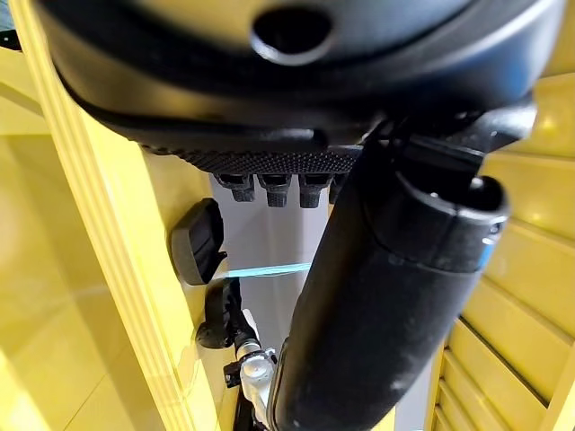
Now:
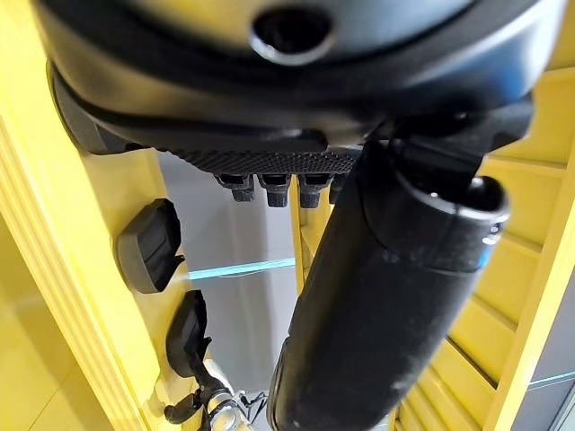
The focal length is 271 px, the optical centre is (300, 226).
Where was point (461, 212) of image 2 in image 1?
moved
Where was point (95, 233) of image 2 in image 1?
[153, 227]
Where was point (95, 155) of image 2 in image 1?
[155, 157]
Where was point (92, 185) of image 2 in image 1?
[152, 183]
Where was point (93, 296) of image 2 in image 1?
[150, 284]
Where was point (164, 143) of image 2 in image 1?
on the gripper
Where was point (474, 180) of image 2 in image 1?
on the gripper
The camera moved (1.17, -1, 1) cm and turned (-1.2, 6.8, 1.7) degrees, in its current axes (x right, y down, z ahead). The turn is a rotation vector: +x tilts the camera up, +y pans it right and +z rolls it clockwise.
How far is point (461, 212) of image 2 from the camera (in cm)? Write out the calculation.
Match in image 1: it moved, so can't triangulate
Depth ≈ 10.6 cm
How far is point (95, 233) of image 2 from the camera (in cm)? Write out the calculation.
Match in image 1: (153, 227)
Lens distortion: small
Corrected for the turn = (153, 227) rotated by (1.2, -6.8, -1.7) degrees = (108, 226)
Disparity in x = 108 - 95 = 13 px
Pixels from centre = 108 - 300 = -192 px
Depth = (focal length * move right - pixels from centre * move ahead) / disparity = (271 * 1.17 - (-192) * 1) / 13 = (317.07 - (-192)) / 13 = 509.07 / 13 = 39.2 cm
